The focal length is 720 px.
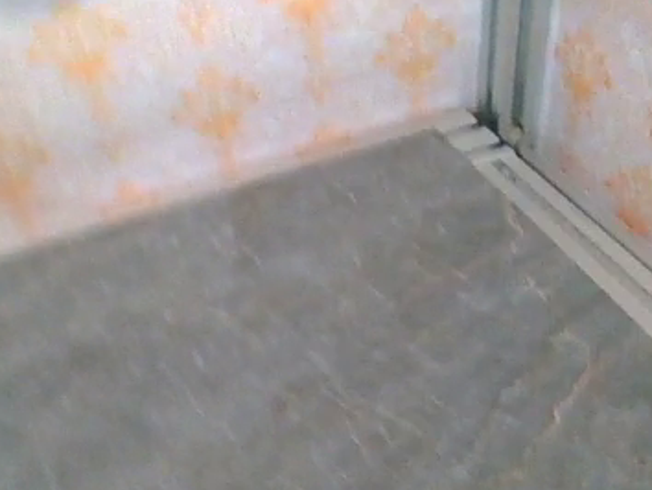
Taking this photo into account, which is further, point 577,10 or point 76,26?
point 577,10

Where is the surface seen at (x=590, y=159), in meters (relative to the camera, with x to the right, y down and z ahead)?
(0.173, -0.055, 0.493)

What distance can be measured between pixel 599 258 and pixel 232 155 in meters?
0.25

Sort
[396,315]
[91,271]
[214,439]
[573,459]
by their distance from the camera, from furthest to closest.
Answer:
[91,271], [396,315], [214,439], [573,459]

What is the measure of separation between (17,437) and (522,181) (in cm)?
32.1

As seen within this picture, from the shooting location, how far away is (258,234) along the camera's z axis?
425mm

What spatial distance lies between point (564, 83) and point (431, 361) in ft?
0.83

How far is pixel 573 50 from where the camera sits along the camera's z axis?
48.3 centimetres

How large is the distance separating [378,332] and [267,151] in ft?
0.66

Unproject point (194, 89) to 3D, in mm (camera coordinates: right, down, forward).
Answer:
(-85, -99, 467)

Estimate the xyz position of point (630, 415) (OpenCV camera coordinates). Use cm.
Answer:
(12.7, 7.1, 30.3)

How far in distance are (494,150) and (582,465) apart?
0.845 ft

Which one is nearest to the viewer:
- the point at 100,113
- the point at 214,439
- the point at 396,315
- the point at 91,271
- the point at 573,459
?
the point at 573,459

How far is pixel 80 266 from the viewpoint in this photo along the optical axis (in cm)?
41.9

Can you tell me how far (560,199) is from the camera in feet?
1.45

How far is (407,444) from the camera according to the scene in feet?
0.98

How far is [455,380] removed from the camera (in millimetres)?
325

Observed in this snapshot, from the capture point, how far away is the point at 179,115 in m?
0.47

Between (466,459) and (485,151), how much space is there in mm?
252

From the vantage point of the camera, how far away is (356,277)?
38.7cm

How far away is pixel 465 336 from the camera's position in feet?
1.14

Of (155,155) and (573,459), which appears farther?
(155,155)

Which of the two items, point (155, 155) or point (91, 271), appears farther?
point (155, 155)
